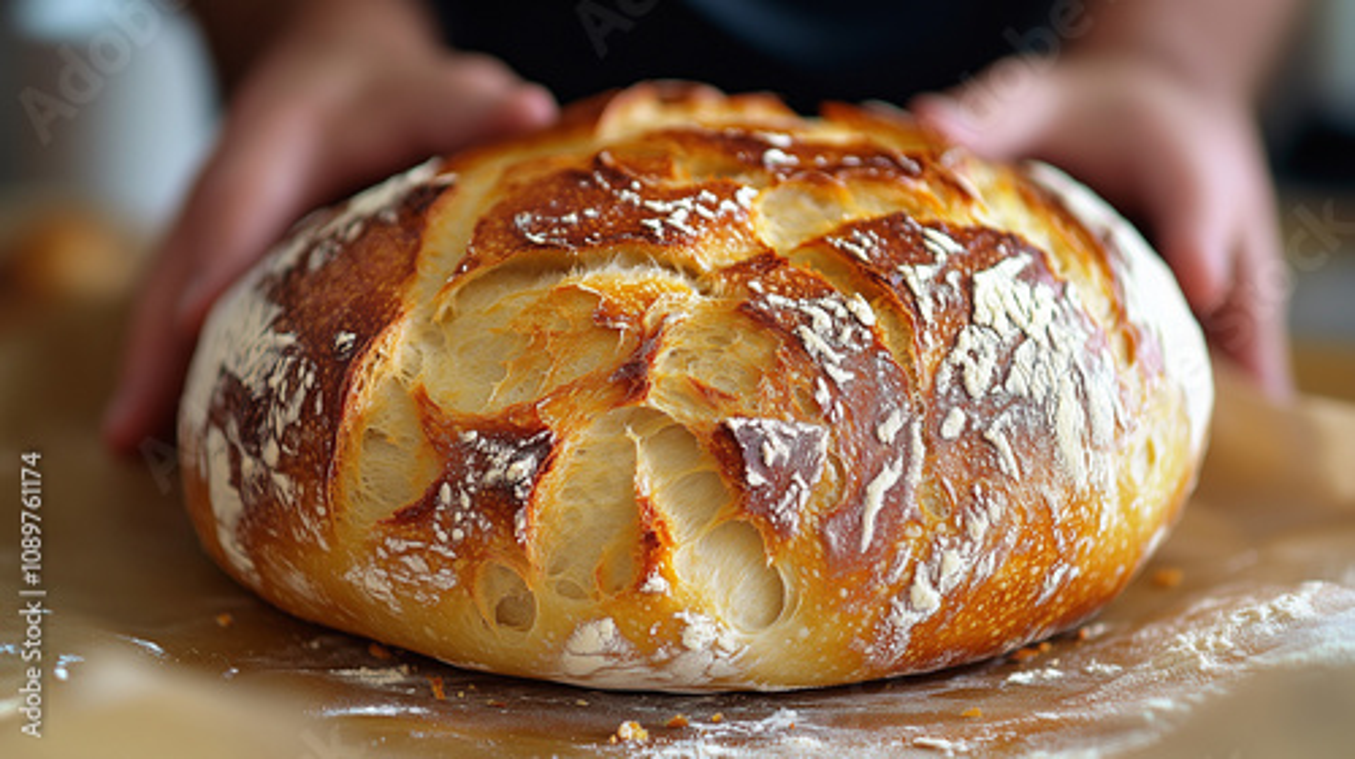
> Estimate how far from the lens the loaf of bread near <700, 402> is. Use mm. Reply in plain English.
The camera is separated from the loaf of bread near <700, 402> by 455 millimetres.
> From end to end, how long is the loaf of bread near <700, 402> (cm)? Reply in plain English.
The maximum extent of the loaf of bread near <700, 402> is roughly 24.5 centimetres.
